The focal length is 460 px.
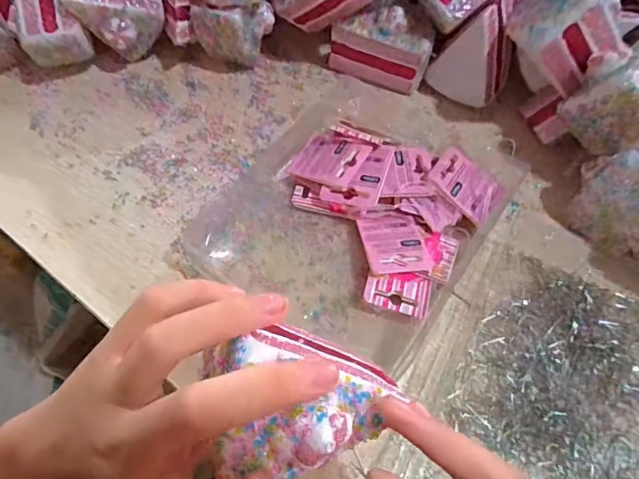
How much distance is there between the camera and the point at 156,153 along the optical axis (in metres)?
0.393

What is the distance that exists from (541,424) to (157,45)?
1.520ft

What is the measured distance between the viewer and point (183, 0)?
39.2 cm

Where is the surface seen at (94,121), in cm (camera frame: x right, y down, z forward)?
(-20.6, -10.8, 40.6)

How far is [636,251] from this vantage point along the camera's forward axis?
0.359 metres

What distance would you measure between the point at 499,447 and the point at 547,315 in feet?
0.323

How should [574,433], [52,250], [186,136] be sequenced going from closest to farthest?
[574,433]
[52,250]
[186,136]

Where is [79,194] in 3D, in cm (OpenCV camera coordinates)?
(-19.9, -3.7, 36.5)

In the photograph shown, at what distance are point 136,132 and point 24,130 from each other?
0.329 feet

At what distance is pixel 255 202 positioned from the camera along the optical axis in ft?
1.222

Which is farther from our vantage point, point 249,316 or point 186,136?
point 186,136

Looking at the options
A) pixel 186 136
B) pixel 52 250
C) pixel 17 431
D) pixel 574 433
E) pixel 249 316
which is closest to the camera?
pixel 249 316

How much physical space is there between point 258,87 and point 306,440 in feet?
1.170

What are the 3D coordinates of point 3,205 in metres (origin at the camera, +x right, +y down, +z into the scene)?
(-0.259, -0.028, 0.356)

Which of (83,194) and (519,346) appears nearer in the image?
(519,346)

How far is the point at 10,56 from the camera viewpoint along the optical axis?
417 mm

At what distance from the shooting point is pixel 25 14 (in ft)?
1.246

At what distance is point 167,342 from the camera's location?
153mm

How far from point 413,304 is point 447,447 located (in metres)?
0.157

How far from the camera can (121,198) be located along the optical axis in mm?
368

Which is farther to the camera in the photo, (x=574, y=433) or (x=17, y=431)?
(x=574, y=433)

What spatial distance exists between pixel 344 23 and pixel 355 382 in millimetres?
340

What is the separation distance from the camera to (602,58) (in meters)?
0.353
